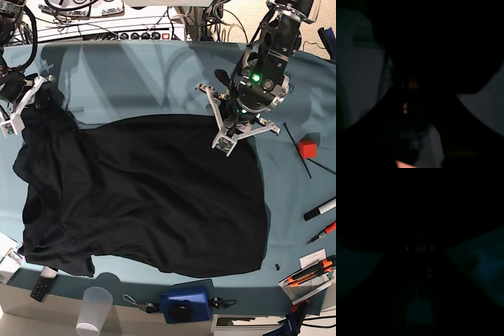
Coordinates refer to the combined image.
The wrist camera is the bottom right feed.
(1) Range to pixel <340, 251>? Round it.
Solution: ~0.12 m
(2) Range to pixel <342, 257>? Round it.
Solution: ~0.12 m
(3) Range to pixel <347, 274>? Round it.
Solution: ~0.12 m
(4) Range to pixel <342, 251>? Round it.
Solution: ~0.12 m
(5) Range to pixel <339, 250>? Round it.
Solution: ~0.12 m
